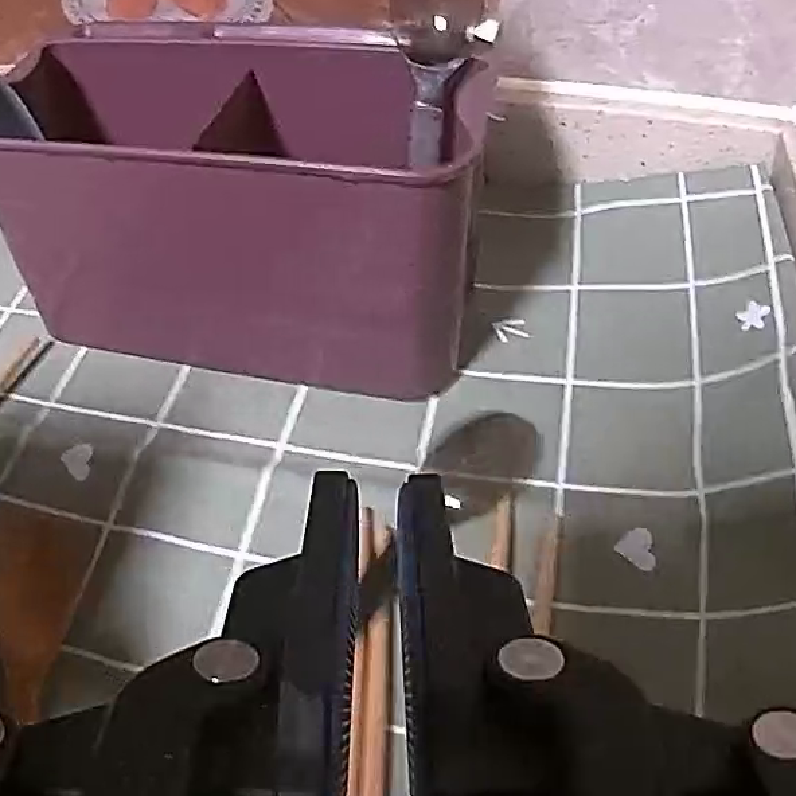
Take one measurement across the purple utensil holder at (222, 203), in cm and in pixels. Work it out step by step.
Physical size: about 13.3 cm
Edges: (194, 365), (245, 27)
Apparent size = sqrt((245 - 194)^2 + (365 - 27)^2) = 342 px
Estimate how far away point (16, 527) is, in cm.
26.5
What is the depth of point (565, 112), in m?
0.37
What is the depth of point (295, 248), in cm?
26.4
